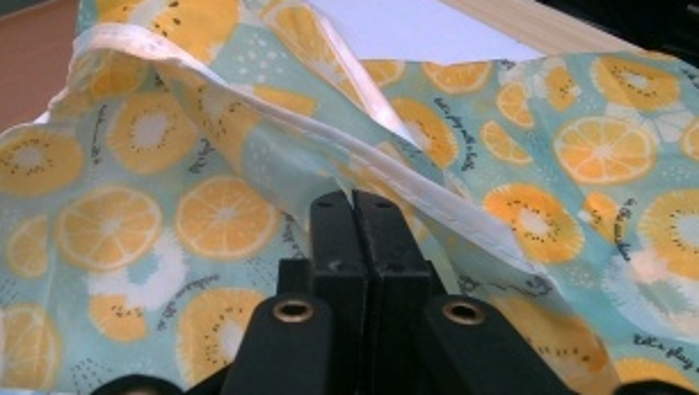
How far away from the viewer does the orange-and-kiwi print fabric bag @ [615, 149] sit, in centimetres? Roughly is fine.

That's 28 centimetres.

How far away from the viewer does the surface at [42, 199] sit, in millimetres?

216 millimetres from the camera.

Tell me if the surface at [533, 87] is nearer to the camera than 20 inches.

Yes.

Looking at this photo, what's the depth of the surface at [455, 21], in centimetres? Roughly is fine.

Roughly 36 centimetres.

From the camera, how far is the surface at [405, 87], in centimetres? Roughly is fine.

Approximately 30 centimetres.

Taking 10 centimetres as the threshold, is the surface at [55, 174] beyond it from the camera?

Yes.

